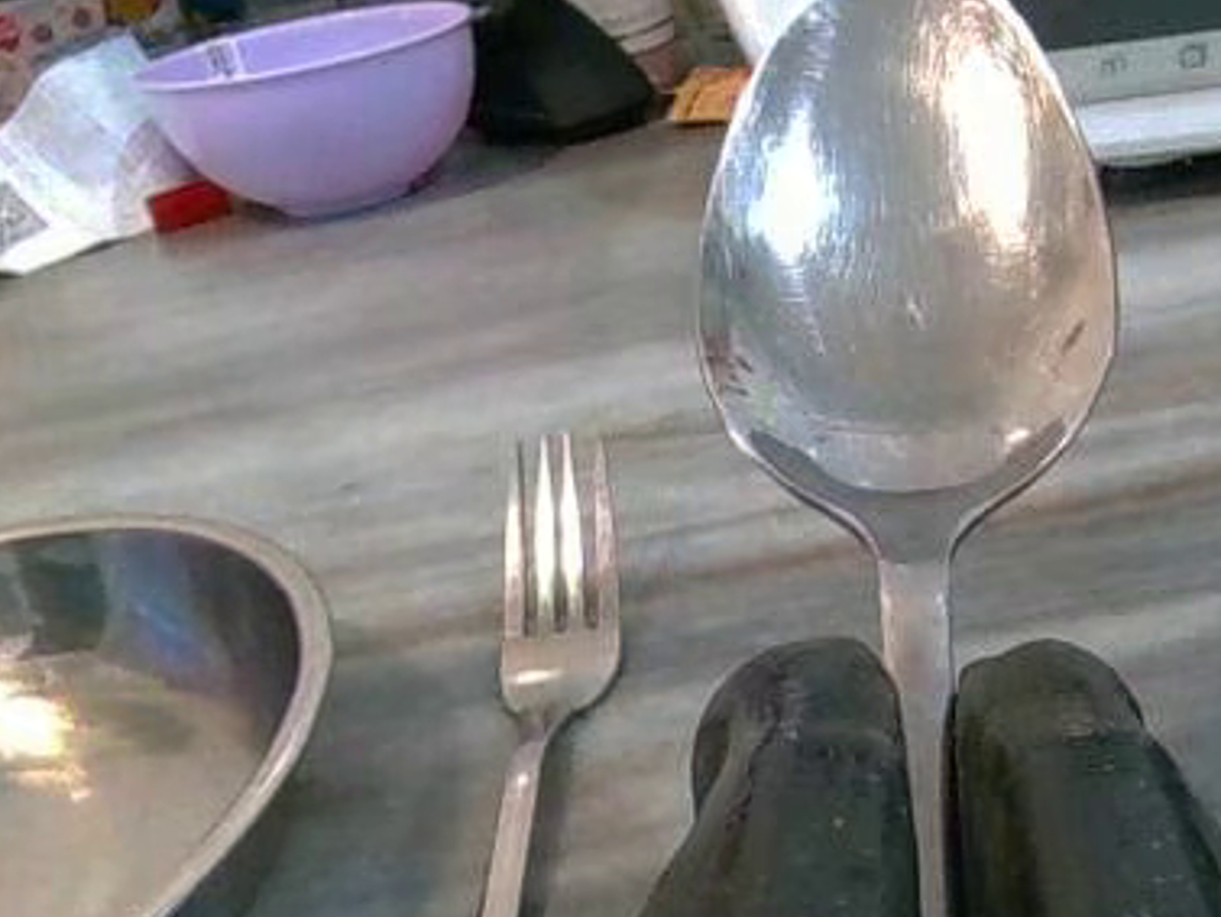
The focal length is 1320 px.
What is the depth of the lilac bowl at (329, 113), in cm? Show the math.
Actual span ≈ 12.2 cm
Edges: (173, 140), (470, 90)
Apparent span = √((470 - 173)² + (140 - 90)²) = 301 px
Distance = focal length · actual span / apparent span = 1320 · 12.2 / 301 = 53.5 cm
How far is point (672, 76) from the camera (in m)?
0.636
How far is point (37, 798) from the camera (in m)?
0.227
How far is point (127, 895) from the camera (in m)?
0.205
